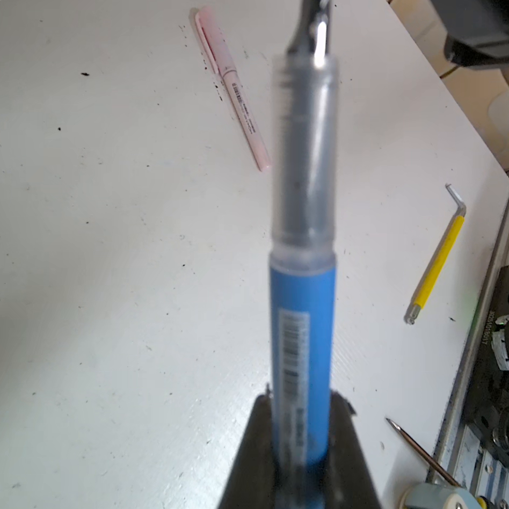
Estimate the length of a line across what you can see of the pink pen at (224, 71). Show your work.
Actual span ≈ 14.0 cm
Opposite edges: (201, 9), (263, 171)
Apparent span = sqrt((263 - 201)^2 + (171 - 9)^2) = 173 px
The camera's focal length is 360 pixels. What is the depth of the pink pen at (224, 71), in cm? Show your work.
Distance from the camera = focal length * actual span / apparent span = 360 * 14.0 / 173 = 29.1 cm
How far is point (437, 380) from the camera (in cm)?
32.1
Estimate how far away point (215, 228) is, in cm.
24.8
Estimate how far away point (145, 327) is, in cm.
20.5
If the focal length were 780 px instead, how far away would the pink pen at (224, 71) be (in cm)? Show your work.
Distance from the camera = focal length * actual span / apparent span = 780 * 14.0 / 173 = 63.1 cm
